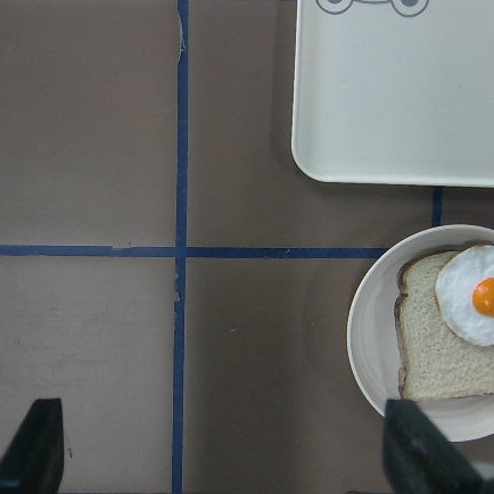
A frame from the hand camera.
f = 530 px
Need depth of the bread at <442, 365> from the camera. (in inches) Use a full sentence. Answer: By my estimate, the bread at <442, 365> is 19.0in from the camera.
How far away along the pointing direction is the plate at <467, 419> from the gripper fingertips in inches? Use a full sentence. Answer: The along-axis distance from the fingertips to the plate at <467, 419> works out to 12.4in.
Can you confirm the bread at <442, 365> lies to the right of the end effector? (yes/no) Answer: Yes
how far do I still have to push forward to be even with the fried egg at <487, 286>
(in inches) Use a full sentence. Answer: The approach depth from the fingertips to the fried egg at <487, 286> is about 12.2in.
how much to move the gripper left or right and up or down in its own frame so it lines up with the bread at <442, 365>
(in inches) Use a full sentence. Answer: In the gripper's own frame, pointing the fingers straight at the bread at <442, 365> calls for a shift of 8.9in right and 4.3in down.
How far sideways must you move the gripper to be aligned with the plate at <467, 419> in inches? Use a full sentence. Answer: For the fingers to line up with the plate at <467, 419>, the hand should shift 10.0in right.
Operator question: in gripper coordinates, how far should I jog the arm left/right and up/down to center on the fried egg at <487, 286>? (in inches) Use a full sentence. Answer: To line the gripper up with the fried egg at <487, 286> in its own frame, it should move 10.3in right and 1.3in down.
